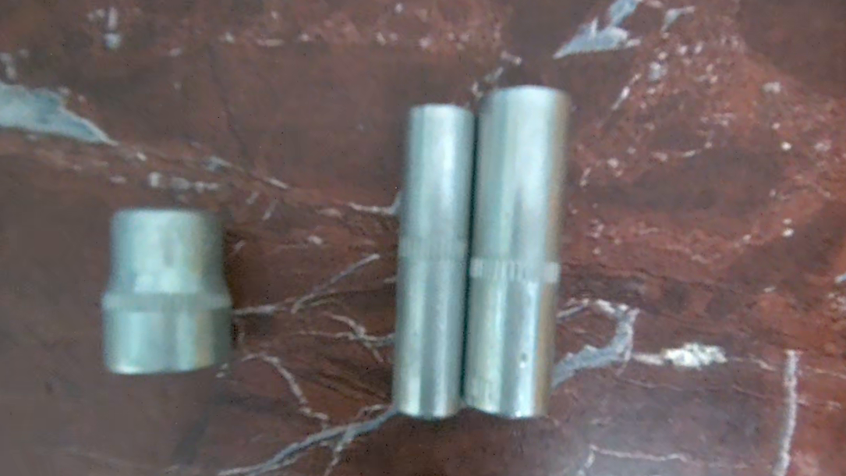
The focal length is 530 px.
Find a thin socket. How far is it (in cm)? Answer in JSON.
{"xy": [441, 126], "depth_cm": 8.1}
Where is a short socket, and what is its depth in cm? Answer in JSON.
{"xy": [165, 304], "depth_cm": 7.7}
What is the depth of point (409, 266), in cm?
8.5
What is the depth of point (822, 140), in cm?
9.4
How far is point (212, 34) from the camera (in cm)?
8.9
